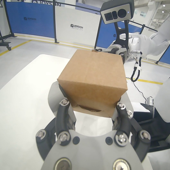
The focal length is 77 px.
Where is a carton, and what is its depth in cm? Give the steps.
Location: (92, 77)
Edge pixels: (58, 77), (127, 88)
Apparent size = sqrt((127 - 58)^2 + (88 - 77)^2) = 70 px
True size: about 7.6 cm
Distance from the camera = focal length * true size / apparent size = 77 * 7.6 / 70 = 8.4 cm
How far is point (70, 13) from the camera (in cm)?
216.6
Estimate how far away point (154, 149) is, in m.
0.542
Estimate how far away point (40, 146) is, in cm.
6.2
